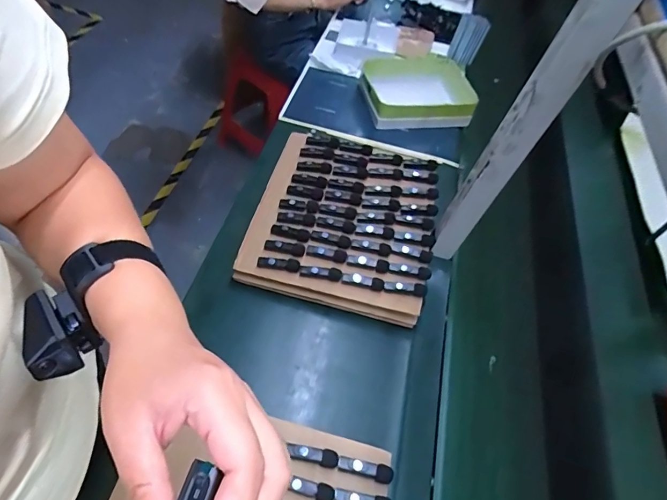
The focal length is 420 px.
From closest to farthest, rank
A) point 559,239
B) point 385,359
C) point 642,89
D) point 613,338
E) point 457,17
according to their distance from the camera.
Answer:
1. point 642,89
2. point 385,359
3. point 559,239
4. point 613,338
5. point 457,17

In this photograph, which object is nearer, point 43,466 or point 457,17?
point 43,466

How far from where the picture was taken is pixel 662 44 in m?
0.36

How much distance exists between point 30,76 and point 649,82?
1.473 ft

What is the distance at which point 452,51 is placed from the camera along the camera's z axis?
3.773ft

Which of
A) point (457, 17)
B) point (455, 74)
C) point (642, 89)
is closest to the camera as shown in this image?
point (642, 89)

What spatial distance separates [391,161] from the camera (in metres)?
0.81

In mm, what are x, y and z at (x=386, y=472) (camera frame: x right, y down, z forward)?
(60, 256, 491)

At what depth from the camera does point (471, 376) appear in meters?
0.66

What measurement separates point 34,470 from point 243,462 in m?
0.24

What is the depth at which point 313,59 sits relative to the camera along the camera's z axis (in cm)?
109.4

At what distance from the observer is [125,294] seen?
10.08 inches

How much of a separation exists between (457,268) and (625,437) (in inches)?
17.69

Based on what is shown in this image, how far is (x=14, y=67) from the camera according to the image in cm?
21.9

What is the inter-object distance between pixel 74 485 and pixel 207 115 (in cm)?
191.0

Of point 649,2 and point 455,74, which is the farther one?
point 455,74

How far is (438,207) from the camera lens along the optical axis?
2.432 feet

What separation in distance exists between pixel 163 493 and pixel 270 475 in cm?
4.7

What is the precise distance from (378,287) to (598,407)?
54.9cm

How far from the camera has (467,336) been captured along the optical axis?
692 millimetres

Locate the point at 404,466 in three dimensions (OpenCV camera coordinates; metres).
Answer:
(0.090, 0.274, 0.540)

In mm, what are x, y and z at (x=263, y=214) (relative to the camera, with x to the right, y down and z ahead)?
(-122, -62, 718)
